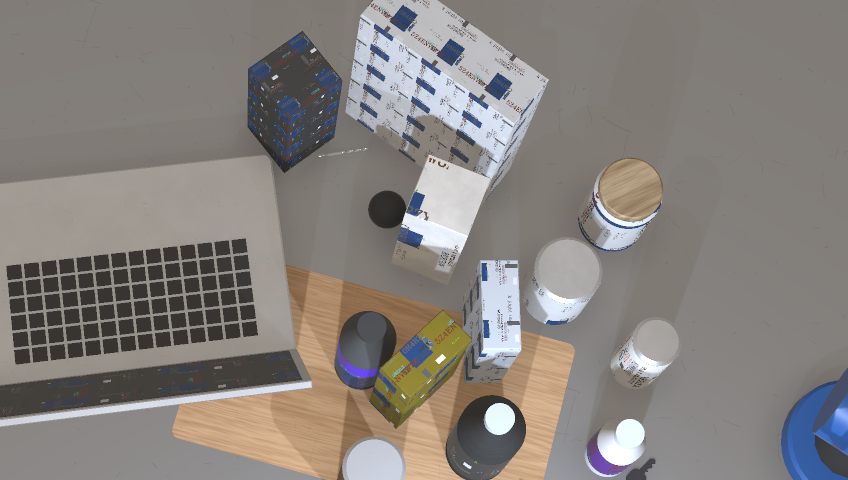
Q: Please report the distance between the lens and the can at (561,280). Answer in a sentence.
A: The distance between the lens and the can at (561,280) is 2.10 m.
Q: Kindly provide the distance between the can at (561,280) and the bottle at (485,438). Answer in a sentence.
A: The distance of the can at (561,280) from the bottle at (485,438) is about 0.21 m.
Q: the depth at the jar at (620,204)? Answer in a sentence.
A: The jar at (620,204) has a depth from the camera of 2.11 m.
